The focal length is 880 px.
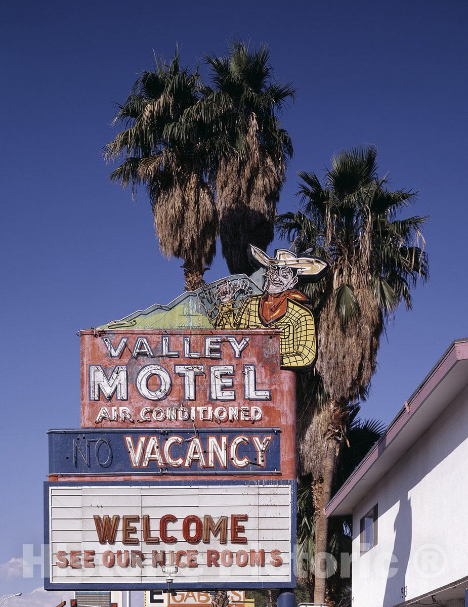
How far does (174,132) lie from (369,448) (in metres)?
11.4

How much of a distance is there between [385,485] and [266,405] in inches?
157

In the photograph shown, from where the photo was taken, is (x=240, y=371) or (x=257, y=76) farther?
(x=257, y=76)

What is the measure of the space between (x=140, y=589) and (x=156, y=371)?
13.5ft

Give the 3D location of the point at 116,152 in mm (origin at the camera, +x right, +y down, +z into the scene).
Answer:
(-3213, -4117, 23984)

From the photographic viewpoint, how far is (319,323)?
80.8 feet

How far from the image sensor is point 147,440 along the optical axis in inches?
658

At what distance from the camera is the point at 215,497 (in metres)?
16.7

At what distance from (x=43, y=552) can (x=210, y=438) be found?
12.5 feet

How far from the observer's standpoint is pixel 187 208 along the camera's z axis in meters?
23.3

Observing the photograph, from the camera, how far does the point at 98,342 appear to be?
17.1 meters

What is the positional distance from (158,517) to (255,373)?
10.8ft

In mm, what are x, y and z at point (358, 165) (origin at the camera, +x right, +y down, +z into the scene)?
(3607, -4010, 25500)

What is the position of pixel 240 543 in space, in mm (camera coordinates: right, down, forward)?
(124, 4515, 16547)

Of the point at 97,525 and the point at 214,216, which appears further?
the point at 214,216

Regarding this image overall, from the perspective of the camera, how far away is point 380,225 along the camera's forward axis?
25.2 metres

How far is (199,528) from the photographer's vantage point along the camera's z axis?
54.5 ft

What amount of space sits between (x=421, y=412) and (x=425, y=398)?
3.35ft

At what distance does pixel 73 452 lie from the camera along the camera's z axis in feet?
54.9

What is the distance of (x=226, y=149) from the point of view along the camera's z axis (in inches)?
964

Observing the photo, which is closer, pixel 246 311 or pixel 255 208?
pixel 246 311
